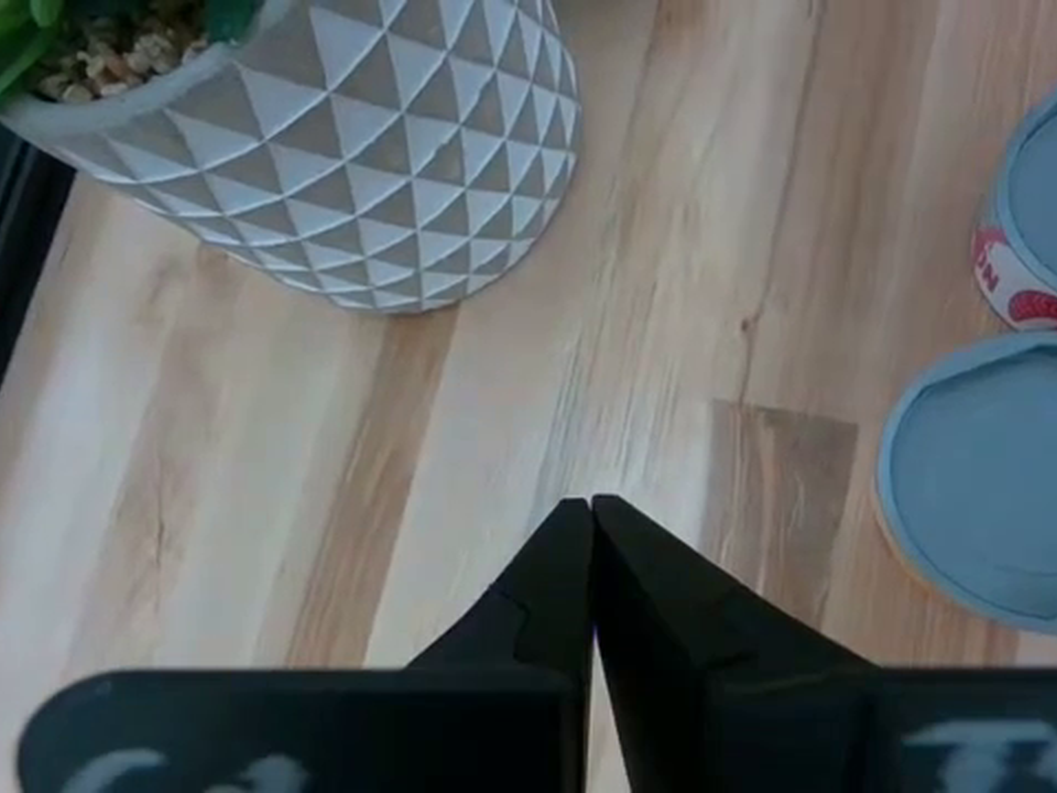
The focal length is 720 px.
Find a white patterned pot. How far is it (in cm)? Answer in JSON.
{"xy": [353, 144], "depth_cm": 16.3}
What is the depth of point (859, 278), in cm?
20.5
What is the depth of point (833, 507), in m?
0.195
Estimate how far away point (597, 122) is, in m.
0.248
